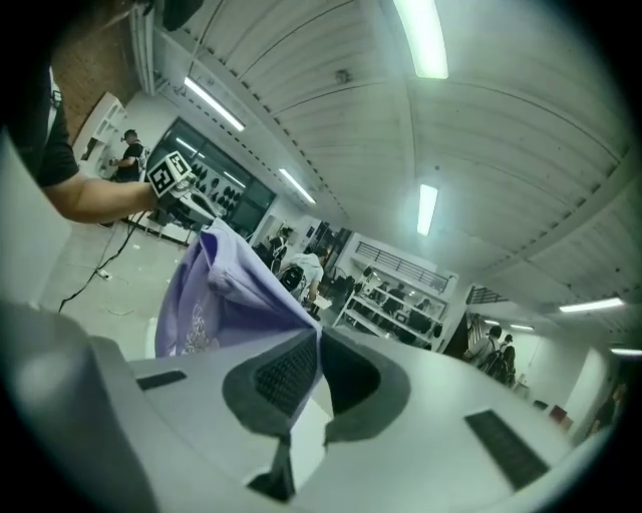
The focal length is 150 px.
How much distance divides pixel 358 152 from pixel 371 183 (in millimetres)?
630

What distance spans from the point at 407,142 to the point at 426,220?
42.85 inches

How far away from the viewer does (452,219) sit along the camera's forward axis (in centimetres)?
184.1

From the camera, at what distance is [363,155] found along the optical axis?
179.6 centimetres

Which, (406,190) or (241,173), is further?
(241,173)

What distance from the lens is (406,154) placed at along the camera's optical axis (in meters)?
1.225

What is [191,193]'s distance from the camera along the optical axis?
11.23 inches

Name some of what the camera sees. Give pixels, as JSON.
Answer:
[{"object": "cloth", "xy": [225, 290]}]

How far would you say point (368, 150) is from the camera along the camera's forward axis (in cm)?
166.9

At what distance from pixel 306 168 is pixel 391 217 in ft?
6.458

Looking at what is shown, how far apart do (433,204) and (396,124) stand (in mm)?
933

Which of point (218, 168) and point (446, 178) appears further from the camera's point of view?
point (218, 168)

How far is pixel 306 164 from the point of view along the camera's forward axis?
262.2 centimetres

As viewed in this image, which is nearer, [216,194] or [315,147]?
[315,147]

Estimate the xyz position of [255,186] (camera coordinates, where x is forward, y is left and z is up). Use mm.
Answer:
(4248, 1987, 2076)

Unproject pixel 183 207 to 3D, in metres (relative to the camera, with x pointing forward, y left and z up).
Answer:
(0.265, 0.309, 0.104)

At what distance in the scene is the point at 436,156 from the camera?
46.41 inches

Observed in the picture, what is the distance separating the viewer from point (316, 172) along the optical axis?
285.7 centimetres
